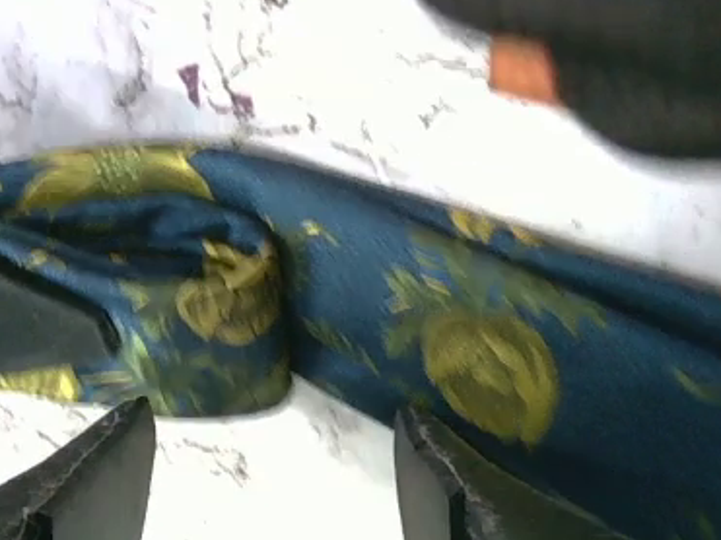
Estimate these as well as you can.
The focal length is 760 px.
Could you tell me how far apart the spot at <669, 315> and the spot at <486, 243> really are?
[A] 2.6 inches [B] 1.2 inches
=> B
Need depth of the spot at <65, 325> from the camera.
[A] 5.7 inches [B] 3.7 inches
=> A
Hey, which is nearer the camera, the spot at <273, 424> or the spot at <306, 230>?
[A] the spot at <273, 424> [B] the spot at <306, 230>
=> B
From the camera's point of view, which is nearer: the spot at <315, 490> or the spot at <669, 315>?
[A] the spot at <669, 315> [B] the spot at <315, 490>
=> A
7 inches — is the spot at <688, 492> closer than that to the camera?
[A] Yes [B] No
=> A
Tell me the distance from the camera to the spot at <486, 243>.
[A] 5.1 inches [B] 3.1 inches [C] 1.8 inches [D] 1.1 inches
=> A
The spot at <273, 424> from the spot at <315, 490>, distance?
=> 0.7 inches
